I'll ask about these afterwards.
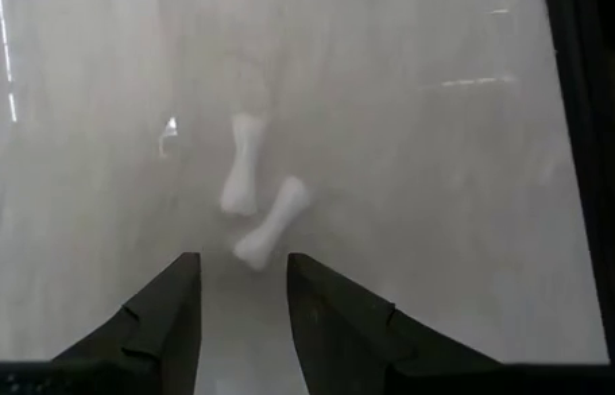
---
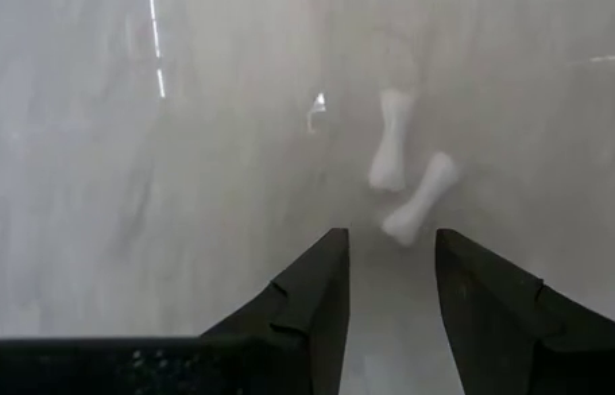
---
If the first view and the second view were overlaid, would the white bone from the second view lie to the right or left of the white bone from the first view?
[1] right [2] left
1
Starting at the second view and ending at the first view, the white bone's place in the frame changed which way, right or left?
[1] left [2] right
1
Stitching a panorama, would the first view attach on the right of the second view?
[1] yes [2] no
1
